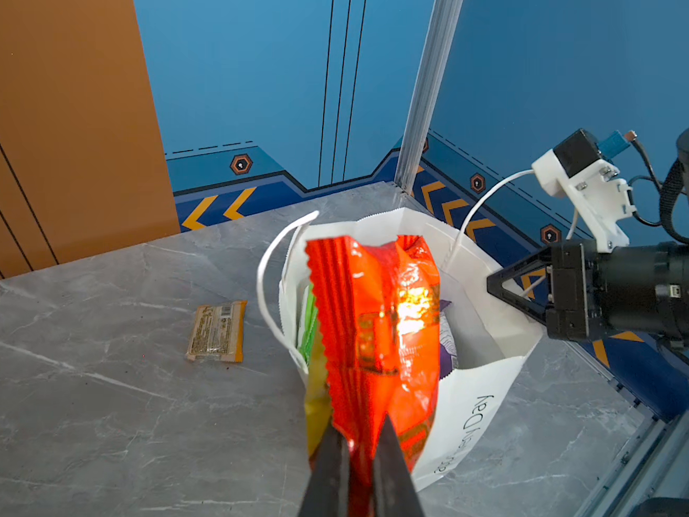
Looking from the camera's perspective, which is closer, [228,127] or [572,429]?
[572,429]

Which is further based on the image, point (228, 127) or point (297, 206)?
point (297, 206)

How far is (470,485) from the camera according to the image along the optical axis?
467mm

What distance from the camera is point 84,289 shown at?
605 millimetres

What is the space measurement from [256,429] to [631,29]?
76.1 centimetres

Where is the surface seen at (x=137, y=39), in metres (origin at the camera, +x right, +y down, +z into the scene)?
(-0.302, -0.302, 0.511)

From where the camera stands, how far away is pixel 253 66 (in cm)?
62.1

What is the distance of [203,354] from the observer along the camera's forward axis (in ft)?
1.774

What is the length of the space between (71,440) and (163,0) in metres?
0.560

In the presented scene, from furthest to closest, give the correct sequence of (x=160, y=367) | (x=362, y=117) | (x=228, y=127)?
(x=362, y=117), (x=228, y=127), (x=160, y=367)

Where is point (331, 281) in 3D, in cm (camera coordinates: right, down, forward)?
(-0.3, 0.5, 9.2)

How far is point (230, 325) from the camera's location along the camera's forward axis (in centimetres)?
57.3

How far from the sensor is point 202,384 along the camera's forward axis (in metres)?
0.519

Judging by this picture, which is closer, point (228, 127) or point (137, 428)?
point (137, 428)

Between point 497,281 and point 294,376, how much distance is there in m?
0.340

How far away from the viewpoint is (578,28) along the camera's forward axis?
0.544 metres

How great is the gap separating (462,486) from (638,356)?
416 mm

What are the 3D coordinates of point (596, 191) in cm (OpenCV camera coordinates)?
(20.1, -5.0, 26.8)

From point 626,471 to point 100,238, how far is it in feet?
3.013

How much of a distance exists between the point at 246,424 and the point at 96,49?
52.8 cm

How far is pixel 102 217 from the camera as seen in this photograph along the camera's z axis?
64.5cm

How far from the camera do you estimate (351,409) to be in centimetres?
9.0

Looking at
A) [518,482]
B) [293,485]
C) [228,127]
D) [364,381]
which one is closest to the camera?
[364,381]
